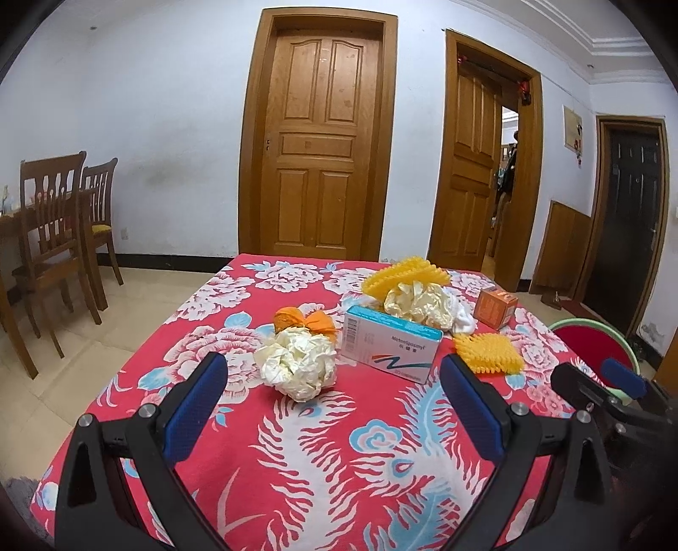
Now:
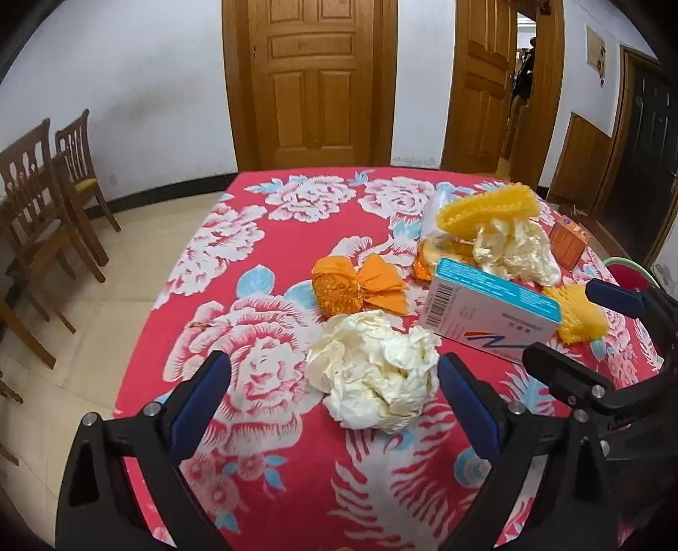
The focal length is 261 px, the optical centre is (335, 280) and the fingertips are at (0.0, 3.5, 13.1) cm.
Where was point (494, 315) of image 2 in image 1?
[387, 339]
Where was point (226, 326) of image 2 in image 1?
[213, 339]
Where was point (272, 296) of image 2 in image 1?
[247, 329]
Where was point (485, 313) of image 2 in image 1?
[381, 338]
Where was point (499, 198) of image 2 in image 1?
[401, 267]
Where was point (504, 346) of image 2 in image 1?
[402, 366]
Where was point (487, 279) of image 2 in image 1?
[382, 316]
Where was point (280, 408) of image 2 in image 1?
[237, 383]
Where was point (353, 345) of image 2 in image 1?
[286, 342]
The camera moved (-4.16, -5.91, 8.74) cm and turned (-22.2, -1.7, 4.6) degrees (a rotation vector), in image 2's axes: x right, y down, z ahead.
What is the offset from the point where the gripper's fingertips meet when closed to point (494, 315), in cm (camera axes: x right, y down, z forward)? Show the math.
Match in image 1: (387, 339)
Lens distortion: too large to triangulate
Depth by eye: about 13.1 cm
Right of the camera: about 9.2 cm
Down from the camera: about 2.1 cm
From the fingertips = (right, down, depth) - fingertips = (9.2, 2.1, 13.1) - (0.0, 3.5, 13.1) = (9.2, -1.4, 0.0) cm
If I closed now, would that point be between the fingertips? no
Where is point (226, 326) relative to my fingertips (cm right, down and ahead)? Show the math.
Match in image 1: (213, 339)
Lens distortion: too large to triangulate
Depth by eye: about 17.1 cm
Right of the camera: about -7.7 cm
Down from the camera: about 3.3 cm
From the fingertips = (right, down, depth) - fingertips = (-7.7, 3.3, 17.1) - (0.0, 3.5, 13.1) = (-7.7, -0.2, 4.0) cm
If I closed now, would that point be between the fingertips? no
